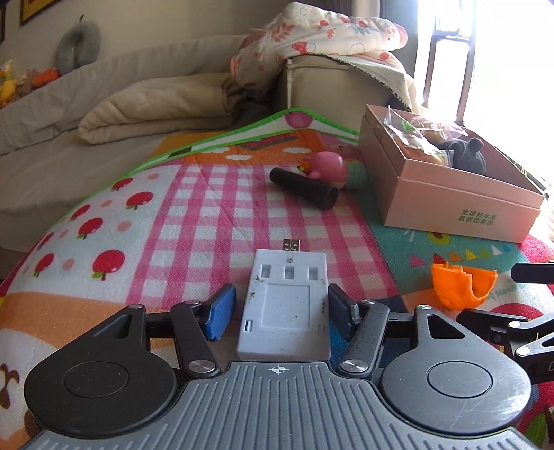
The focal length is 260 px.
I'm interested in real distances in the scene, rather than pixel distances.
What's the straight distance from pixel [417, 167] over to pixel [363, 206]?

74 millimeters

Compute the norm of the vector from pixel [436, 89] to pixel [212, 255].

3308 millimeters

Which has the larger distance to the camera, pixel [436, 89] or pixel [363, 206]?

pixel [436, 89]

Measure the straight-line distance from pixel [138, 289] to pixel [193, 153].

218 millimeters

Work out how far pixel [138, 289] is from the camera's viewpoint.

157 millimeters

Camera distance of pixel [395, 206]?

203 millimeters

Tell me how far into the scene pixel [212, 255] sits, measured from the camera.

187 millimeters

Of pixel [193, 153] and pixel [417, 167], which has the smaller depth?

pixel [417, 167]

